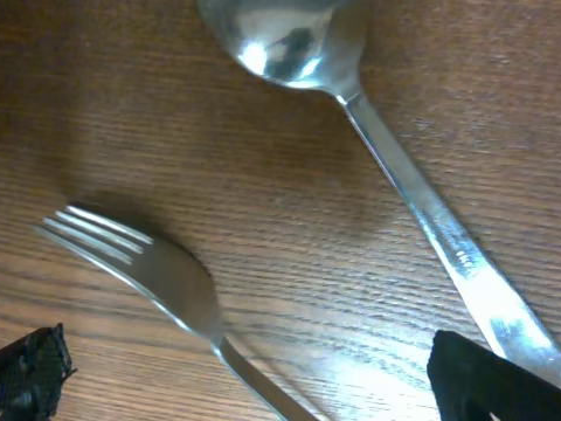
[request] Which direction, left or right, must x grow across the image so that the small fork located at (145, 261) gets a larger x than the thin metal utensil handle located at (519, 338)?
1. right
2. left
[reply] 2.
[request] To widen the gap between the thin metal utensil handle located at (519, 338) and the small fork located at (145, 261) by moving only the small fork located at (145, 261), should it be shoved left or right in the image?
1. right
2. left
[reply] 2.
